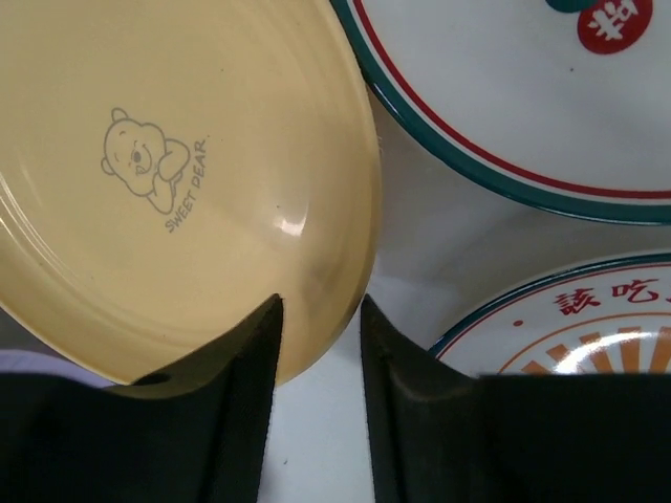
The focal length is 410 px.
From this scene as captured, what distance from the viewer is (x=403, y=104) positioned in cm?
11.7

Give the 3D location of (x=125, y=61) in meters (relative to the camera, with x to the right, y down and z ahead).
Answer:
(-0.074, -0.068, 0.144)

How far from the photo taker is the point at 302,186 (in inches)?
5.71

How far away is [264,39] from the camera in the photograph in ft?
0.41

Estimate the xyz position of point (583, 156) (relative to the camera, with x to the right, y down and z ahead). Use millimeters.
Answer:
(73, -29, 120)

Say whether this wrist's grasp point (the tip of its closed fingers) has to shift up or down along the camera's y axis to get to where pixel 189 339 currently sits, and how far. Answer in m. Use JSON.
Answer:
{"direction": "down", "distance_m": 0.022}

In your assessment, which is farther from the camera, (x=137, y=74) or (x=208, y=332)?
(x=208, y=332)

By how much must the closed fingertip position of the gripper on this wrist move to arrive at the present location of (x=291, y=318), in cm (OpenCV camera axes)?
(-1.1, 0.8, 1.3)

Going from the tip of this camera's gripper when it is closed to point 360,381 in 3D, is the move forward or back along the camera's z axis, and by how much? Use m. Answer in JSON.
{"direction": "forward", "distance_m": 0.039}

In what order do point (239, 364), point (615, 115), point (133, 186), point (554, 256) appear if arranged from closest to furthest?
point (239, 364) < point (615, 115) < point (554, 256) < point (133, 186)

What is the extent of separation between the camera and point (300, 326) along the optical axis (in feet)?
0.52

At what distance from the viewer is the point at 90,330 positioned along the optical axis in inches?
7.62

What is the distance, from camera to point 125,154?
0.525 feet

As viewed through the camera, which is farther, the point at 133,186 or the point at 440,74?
the point at 133,186

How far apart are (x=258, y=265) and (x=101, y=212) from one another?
7.4 centimetres

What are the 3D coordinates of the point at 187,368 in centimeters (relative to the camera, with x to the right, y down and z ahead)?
(-3.0, 2.3, 8.3)

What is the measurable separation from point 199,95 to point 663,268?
15.8cm

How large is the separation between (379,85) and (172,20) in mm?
73

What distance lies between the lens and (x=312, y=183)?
143 millimetres

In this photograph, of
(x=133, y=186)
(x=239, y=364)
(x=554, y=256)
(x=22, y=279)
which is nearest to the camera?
(x=239, y=364)

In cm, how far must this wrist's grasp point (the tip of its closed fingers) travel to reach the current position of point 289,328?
2.2

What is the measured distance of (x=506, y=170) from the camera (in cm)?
12.0

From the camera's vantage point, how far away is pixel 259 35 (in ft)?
0.41

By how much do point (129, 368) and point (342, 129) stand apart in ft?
0.48

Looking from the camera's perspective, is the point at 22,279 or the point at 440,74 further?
the point at 22,279

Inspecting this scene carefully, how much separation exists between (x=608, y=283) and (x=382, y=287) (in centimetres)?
7.7
